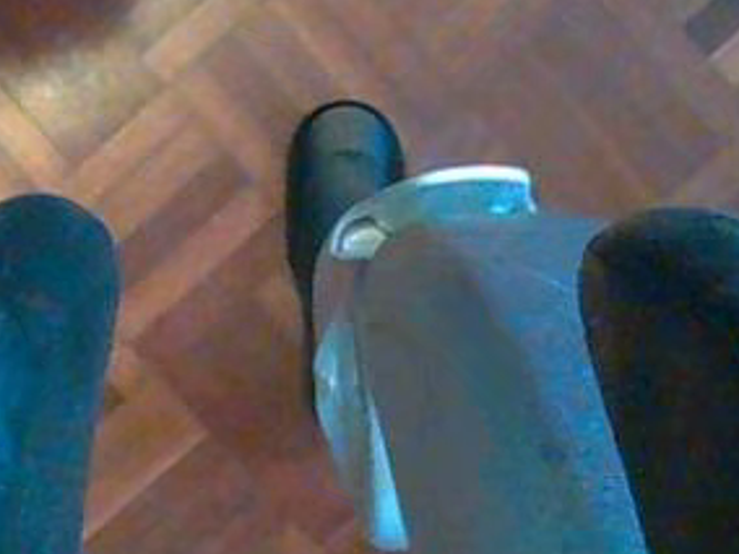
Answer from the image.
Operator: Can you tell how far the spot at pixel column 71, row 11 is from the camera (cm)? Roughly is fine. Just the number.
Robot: 60
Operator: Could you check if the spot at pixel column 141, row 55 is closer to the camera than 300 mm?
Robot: no
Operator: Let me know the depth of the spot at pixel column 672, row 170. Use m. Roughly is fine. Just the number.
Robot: 0.64
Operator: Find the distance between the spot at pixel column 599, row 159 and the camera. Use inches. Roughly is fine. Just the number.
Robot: 25
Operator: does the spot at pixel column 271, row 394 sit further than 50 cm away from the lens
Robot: yes
